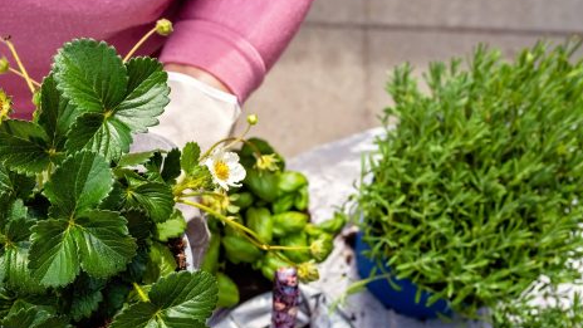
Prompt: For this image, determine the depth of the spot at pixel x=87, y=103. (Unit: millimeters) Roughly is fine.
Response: About 784 millimeters.

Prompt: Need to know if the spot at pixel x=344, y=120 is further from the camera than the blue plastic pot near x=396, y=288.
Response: Yes.

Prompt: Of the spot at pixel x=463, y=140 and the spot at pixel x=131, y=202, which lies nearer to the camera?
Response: The spot at pixel x=131, y=202.

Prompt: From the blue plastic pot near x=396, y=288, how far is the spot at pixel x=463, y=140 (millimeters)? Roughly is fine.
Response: About 139 millimeters.

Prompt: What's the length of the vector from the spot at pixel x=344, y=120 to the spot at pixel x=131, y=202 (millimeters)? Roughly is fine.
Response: About 636 millimeters.

